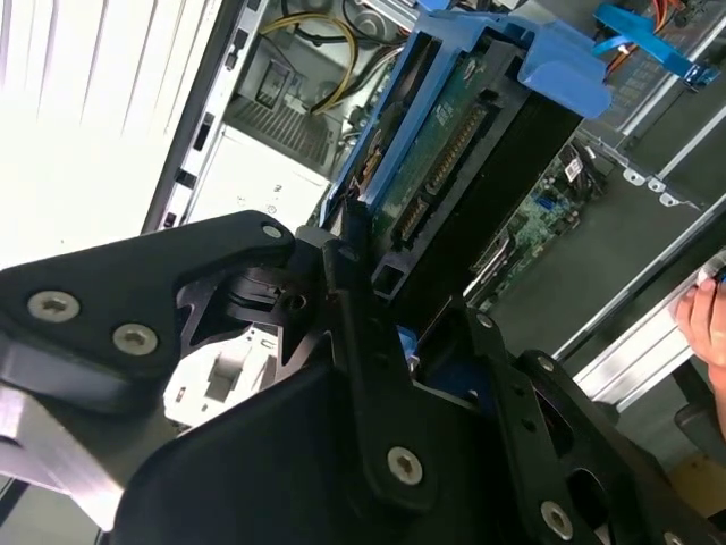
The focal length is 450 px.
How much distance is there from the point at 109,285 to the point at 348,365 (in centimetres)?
4.2

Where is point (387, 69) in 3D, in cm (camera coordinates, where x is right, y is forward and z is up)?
(2.4, 40.0, 17.9)

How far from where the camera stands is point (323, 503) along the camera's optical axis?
0.061 m

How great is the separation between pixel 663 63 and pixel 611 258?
0.177 meters

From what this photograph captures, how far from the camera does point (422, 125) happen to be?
0.442 feet

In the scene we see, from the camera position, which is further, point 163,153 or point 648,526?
point 163,153

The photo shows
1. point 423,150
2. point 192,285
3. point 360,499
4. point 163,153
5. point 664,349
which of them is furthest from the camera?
point 664,349

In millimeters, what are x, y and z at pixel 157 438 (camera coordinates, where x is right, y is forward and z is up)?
(-30, 66, -25)

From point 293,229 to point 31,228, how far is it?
387 mm

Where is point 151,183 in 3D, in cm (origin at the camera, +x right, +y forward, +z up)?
(-14.1, 30.2, 5.9)

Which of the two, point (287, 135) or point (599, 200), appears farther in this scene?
point (599, 200)

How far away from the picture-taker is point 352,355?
7.9 cm

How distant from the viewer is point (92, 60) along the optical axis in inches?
16.64

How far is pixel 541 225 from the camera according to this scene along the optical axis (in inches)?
18.70

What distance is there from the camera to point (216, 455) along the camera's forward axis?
2.38 inches

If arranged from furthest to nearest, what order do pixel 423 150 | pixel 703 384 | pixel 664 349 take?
1. pixel 703 384
2. pixel 664 349
3. pixel 423 150

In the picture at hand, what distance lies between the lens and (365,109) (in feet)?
1.377

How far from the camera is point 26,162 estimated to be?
1.566ft

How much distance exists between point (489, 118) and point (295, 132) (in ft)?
0.879

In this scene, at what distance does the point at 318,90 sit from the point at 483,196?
0.354 m

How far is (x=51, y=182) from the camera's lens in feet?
1.603

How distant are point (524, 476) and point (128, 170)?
1.674 feet

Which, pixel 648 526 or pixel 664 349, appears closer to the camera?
pixel 648 526
